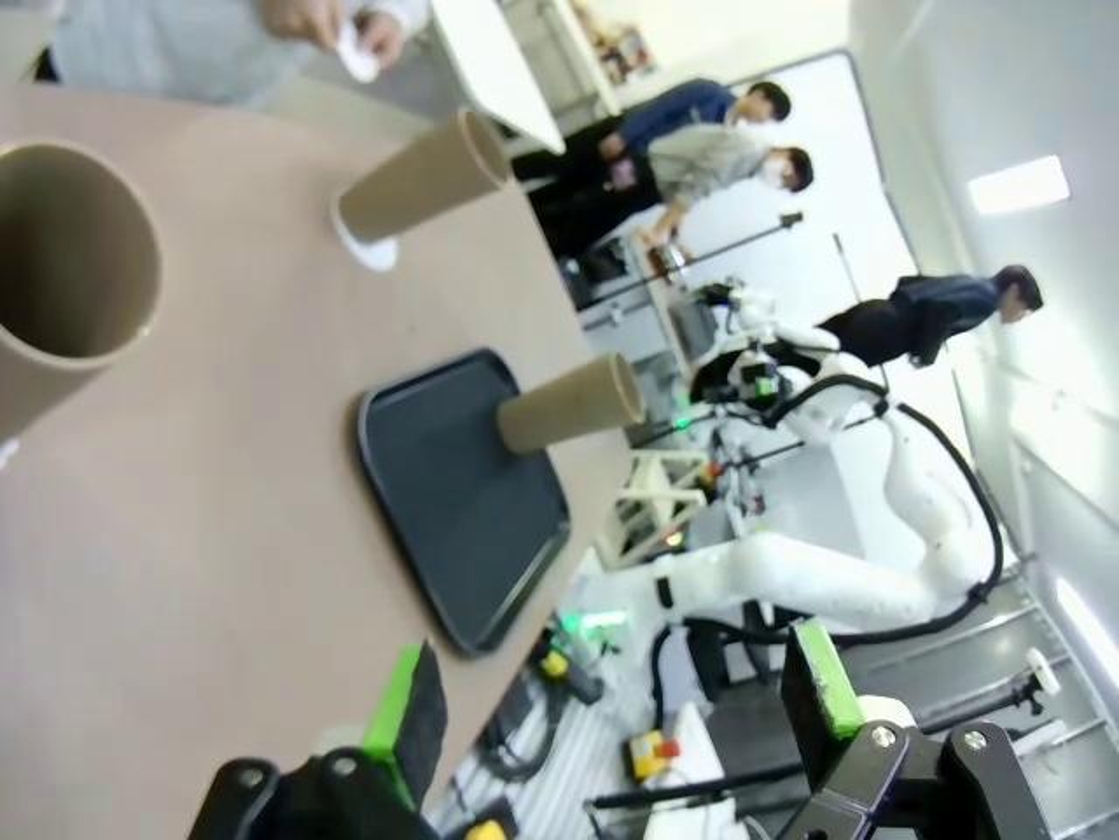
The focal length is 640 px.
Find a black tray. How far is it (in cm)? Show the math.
Location: (476, 511)
Endpoints: (418, 377), (520, 610)
Span in the image = √((520 − 418)² + (610 − 377)²) = 254 px
Real span ≈ 25.9 cm
Depth = focal length × real span ÷ span in the image = 640 × 25.9 ÷ 254 = 65.3 cm
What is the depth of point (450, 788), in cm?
65.5
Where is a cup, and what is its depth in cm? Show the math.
Location: (597, 398)
Endpoints: (499, 429), (636, 383)
Span in the image = √((636 − 499)² + (429 − 383)²) = 145 px
Real span ≈ 17.0 cm
Depth = focal length × real span ÷ span in the image = 640 × 17.0 ÷ 145 = 75.0 cm
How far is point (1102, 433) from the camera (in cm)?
215.5
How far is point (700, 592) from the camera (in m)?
1.038
